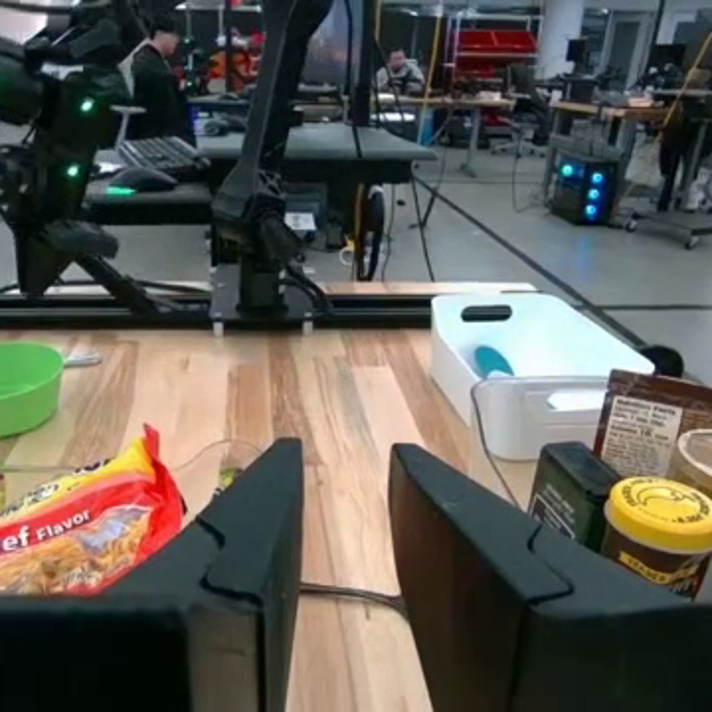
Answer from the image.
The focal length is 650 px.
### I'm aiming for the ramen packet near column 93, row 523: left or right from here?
It's left for the ramen packet near column 93, row 523.

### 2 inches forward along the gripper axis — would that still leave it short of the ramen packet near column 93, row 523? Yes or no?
yes

